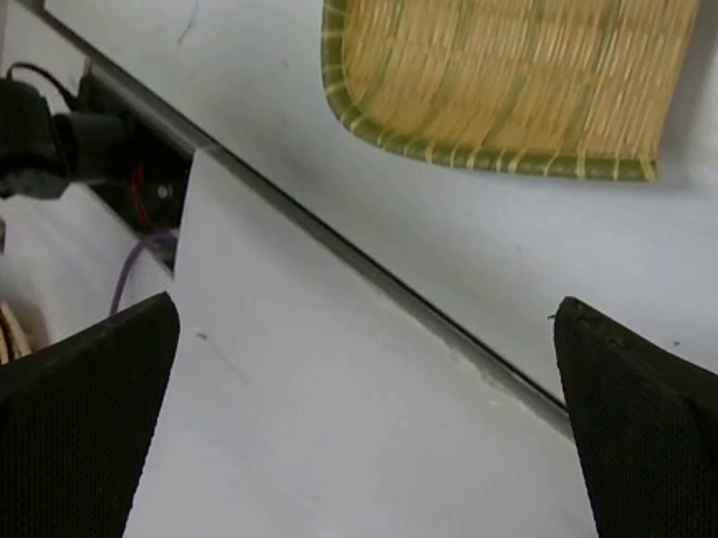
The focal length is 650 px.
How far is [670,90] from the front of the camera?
10.35 inches

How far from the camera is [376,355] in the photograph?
42.7 centimetres

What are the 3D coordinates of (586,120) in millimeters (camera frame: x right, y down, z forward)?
(105, -69, 290)

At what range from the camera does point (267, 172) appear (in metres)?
0.486

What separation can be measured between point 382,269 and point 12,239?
0.602 m

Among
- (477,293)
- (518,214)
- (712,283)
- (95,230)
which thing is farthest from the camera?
(95,230)

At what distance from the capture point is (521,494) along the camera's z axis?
0.369 meters

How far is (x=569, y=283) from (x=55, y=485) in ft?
0.927

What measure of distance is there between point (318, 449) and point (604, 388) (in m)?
0.393

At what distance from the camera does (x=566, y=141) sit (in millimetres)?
295

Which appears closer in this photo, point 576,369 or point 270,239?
point 576,369

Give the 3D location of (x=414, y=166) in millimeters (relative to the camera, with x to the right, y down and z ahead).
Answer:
(34, -62, 391)

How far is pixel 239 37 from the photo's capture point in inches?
19.02

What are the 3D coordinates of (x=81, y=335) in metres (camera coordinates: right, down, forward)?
(-0.049, 0.012, 0.119)

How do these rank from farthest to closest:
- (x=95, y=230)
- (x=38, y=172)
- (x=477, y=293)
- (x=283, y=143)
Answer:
1. (x=95, y=230)
2. (x=38, y=172)
3. (x=283, y=143)
4. (x=477, y=293)

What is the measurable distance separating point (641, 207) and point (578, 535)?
7.00 inches

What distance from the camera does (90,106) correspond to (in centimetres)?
63.1

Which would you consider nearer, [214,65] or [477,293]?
[477,293]

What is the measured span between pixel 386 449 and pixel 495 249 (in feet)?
0.525

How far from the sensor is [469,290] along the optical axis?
37.8cm

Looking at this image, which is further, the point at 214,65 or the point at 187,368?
the point at 187,368

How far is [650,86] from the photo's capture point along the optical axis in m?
0.269

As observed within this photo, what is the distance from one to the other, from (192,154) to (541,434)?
13.72 inches
